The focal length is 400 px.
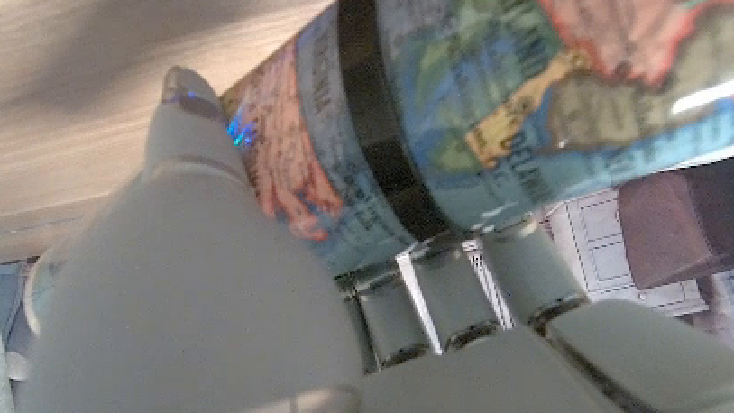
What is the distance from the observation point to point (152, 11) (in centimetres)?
17.2

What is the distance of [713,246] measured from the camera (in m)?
0.68

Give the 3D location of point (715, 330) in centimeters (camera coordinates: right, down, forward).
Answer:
(56.1, 18.8, 65.6)

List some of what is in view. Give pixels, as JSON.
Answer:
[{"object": "rolled-up map", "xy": [572, 78]}, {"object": "black band", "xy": [376, 96]}]

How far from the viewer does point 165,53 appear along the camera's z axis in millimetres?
201

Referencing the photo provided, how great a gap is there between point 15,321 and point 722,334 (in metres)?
1.30

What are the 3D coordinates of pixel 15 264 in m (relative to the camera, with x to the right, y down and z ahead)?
(-0.712, 0.108, 0.774)

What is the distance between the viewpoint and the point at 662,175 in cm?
70.1

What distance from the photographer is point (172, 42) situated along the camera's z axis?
0.19 metres

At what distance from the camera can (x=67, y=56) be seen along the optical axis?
0.621 ft

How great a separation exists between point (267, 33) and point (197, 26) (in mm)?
32

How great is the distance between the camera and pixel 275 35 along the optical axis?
0.668 ft

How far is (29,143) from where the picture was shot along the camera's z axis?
0.889 ft

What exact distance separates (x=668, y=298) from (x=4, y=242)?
104.9cm
